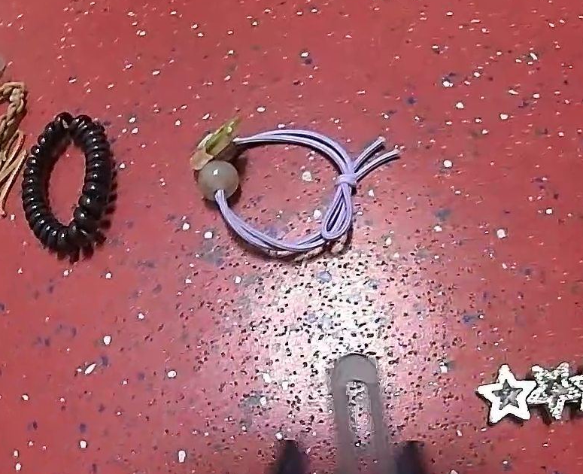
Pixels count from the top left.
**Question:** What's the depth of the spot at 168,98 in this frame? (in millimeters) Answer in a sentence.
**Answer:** In this image, the depth of the spot at 168,98 is roughly 184 mm.

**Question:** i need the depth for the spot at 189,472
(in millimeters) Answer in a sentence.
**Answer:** The spot at 189,472 has a depth from the camera of 121 mm.

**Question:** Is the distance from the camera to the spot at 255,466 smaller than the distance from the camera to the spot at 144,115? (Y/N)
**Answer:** Y

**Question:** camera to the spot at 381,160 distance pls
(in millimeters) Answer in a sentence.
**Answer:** The range from the camera to the spot at 381,160 is 156 mm.

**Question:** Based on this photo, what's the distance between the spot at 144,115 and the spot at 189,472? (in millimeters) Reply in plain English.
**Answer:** Straight-line distance, the spot at 144,115 to the spot at 189,472: 136 mm.

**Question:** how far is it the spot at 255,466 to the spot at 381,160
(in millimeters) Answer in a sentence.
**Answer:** The vector from the spot at 255,466 to the spot at 381,160 has a length of 106 mm.

